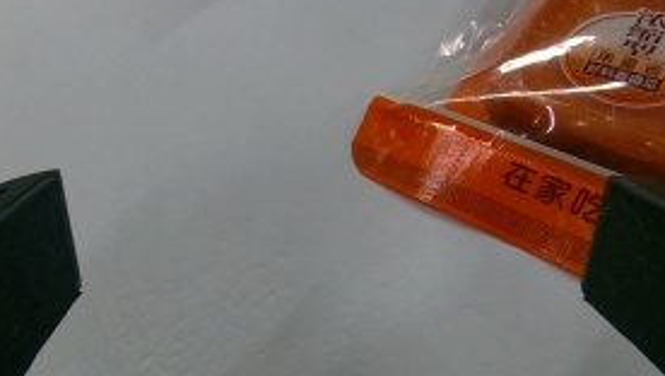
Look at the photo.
1. How far away from the viewer does the orange packet seen at [557, 95] sit?
(1) 0.09 m
(2) 0.15 m
2
2. Depth to pixel [222, 157], please.
(1) 0.34 m
(2) 0.17 m
2
3. Which is closer to the camera if you compare pixel [427, 112] and pixel [379, 78]?
(1) pixel [379, 78]
(2) pixel [427, 112]
2
4. I want to know how far pixel [280, 227] is from the camera.
(1) 0.15 m
(2) 0.32 m
(3) 0.07 m
1
5. what depth is pixel [545, 369] at
(1) 0.02 m
(2) 0.06 m
(3) 0.03 m
(4) 0.12 m
4
6. How far does pixel [280, 179] lie from the point of view of this shot?
(1) 0.10 m
(2) 0.16 m
2
